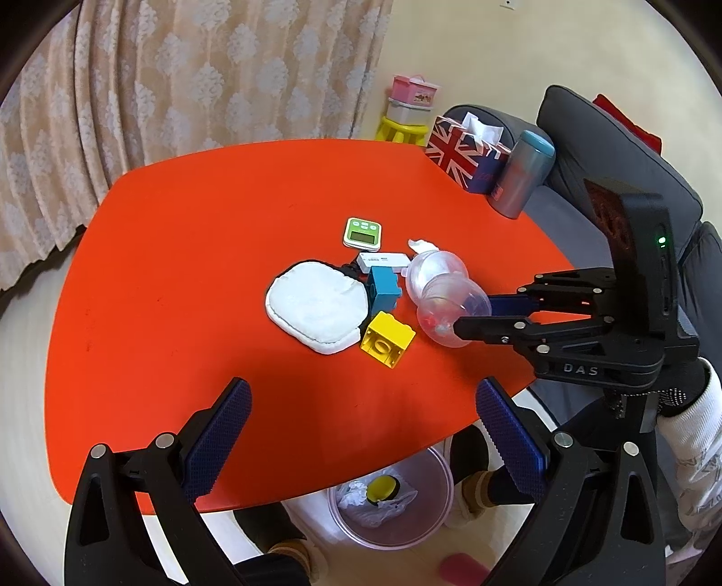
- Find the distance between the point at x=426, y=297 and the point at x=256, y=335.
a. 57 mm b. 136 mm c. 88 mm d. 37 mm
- b.
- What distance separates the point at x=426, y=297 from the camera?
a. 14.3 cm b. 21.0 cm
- b.
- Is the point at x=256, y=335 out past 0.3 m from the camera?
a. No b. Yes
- a.
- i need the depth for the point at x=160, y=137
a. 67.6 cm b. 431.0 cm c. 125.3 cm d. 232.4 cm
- a.
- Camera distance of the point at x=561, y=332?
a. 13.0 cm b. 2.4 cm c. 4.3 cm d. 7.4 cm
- a.
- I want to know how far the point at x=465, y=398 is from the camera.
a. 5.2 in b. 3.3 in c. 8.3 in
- c.
